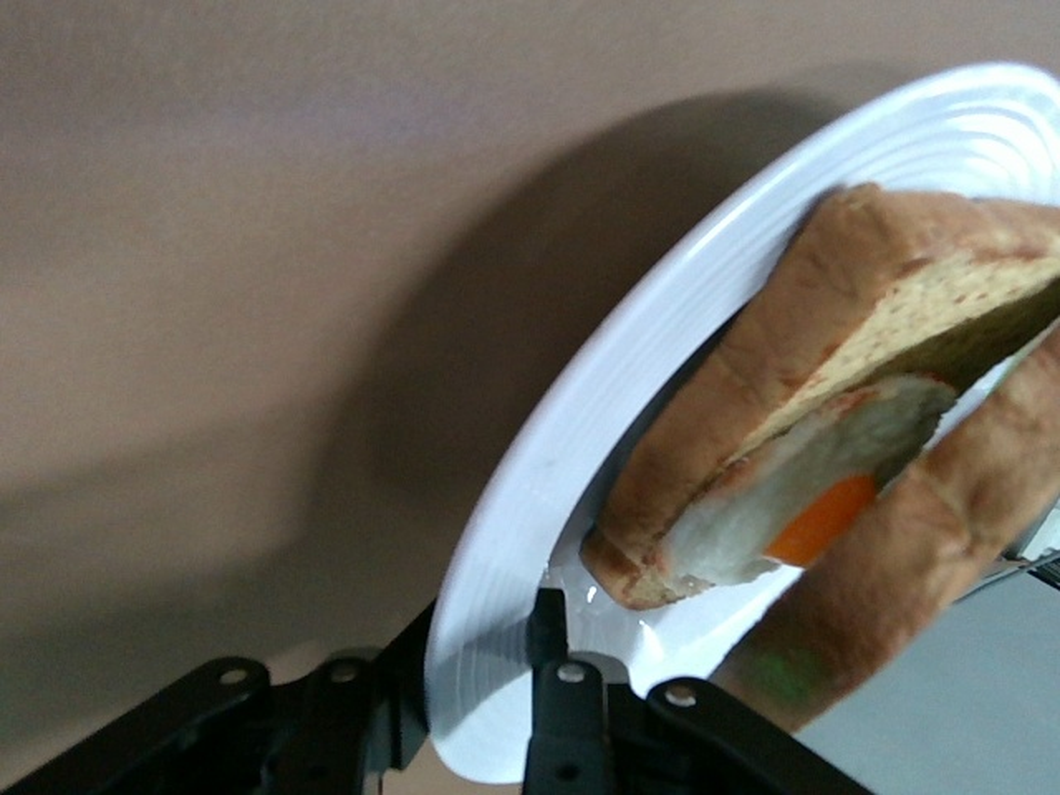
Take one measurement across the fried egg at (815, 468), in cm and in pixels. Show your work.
Physical size ≈ 7.8 cm
Opposite edges: (692, 592), (910, 374)
Apparent size = √((910 − 692)² + (592 − 374)²) = 308 px
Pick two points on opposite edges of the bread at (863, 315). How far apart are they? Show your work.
Physical size ≈ 10.9 cm
Opposite edges: (603, 507), (1018, 202)
Apparent size = √((1018 − 603)² + (507 − 202)²) = 515 px
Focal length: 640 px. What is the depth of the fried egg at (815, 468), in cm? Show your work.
Distance from the camera = focal length × physical size / apparent size = 640 × 7.8 / 308 = 16.2 cm
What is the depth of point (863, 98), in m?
0.154
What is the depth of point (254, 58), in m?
0.087
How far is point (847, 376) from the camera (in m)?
0.129
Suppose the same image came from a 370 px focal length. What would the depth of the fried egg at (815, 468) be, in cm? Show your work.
Distance from the camera = focal length × physical size / apparent size = 370 × 7.8 / 308 = 9.4 cm
